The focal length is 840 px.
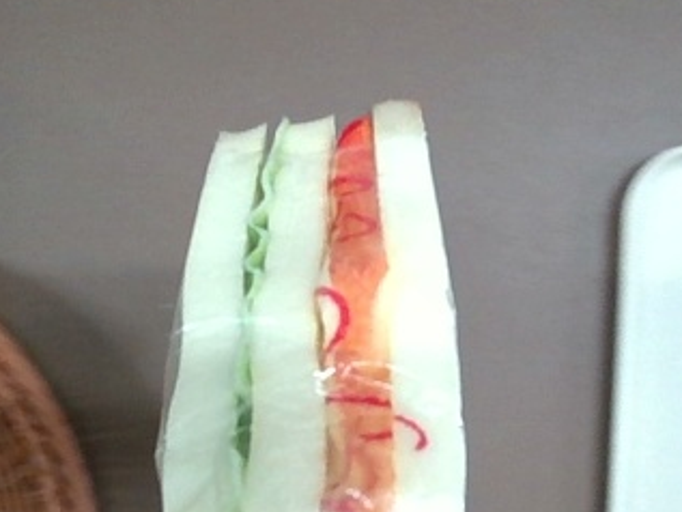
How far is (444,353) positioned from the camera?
136 mm

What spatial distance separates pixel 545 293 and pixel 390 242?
10.73 inches

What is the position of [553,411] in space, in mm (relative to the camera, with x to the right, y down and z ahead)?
(106, 77, 403)

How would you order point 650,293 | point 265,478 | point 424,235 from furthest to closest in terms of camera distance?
point 650,293 → point 424,235 → point 265,478

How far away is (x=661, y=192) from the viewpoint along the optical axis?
0.40 meters

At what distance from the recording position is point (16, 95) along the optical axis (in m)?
0.42

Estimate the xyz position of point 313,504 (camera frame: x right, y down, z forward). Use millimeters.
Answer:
(-4, 37, 122)

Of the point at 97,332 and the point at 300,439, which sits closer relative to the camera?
the point at 300,439

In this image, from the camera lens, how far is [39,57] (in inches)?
16.46

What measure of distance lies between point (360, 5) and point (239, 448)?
0.32m

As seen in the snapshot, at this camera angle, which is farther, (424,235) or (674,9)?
(674,9)

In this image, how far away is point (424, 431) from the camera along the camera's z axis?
0.13 m

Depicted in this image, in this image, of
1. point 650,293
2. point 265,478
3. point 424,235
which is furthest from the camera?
point 650,293

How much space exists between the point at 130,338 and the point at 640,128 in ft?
0.88

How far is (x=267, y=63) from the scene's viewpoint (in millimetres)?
414

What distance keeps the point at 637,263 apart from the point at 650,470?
10.2 cm

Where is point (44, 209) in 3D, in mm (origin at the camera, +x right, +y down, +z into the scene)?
(-143, -21, 415)

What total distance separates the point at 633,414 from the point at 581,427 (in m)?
0.03

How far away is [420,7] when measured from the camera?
0.41m

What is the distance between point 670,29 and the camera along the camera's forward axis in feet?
1.34

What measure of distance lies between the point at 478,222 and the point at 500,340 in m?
0.06

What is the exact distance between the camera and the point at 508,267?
40.7cm
